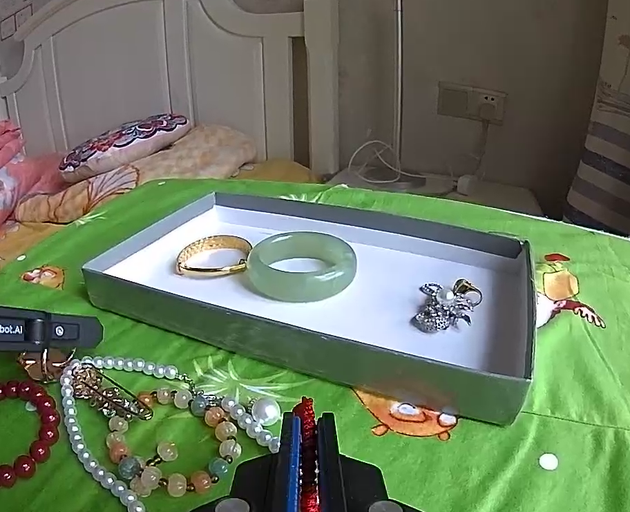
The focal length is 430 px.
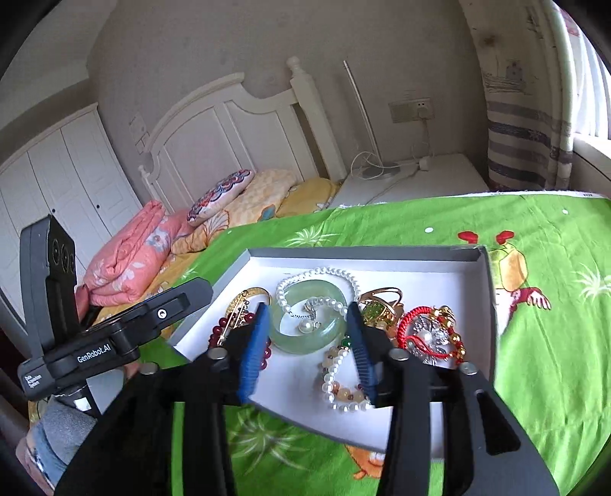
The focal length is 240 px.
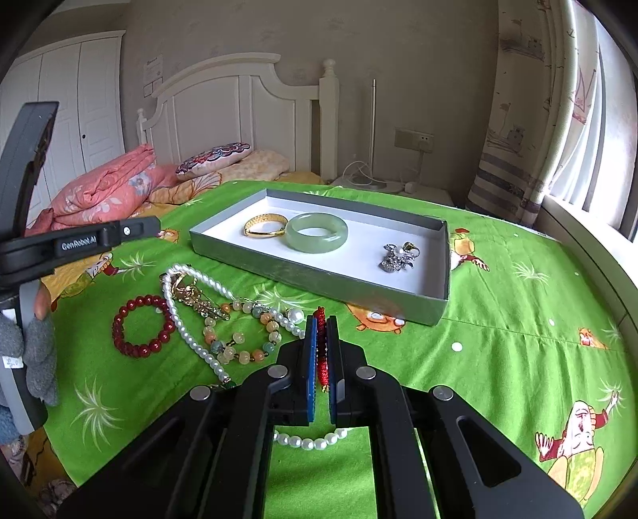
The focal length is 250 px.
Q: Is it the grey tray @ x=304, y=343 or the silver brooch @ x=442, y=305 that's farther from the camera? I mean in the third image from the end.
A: the silver brooch
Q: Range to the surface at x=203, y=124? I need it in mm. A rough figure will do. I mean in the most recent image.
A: 1157 mm
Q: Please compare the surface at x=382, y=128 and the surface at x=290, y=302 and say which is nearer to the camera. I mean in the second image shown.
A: the surface at x=290, y=302
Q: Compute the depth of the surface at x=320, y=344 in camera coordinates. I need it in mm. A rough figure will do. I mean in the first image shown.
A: 206 mm
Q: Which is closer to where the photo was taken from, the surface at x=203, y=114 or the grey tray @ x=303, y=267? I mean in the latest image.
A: the grey tray @ x=303, y=267
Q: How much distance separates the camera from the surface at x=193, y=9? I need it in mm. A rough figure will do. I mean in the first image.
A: 1067 mm
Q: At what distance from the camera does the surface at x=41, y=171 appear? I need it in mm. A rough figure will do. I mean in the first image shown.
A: 1129 mm
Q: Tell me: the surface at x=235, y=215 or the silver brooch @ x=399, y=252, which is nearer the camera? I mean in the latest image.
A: the silver brooch @ x=399, y=252
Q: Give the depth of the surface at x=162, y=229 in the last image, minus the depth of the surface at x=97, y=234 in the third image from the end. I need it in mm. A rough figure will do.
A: -65 mm
